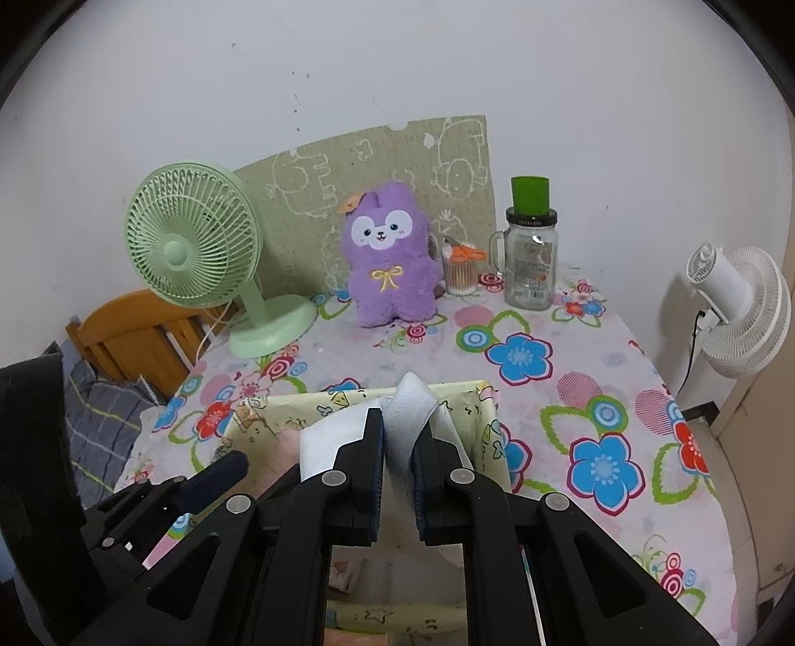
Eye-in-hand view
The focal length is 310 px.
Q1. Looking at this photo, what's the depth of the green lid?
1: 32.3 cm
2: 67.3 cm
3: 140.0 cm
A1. 1: 32.3 cm

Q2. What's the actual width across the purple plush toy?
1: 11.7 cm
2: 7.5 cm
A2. 1: 11.7 cm

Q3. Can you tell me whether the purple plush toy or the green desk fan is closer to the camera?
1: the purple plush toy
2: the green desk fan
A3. 2: the green desk fan

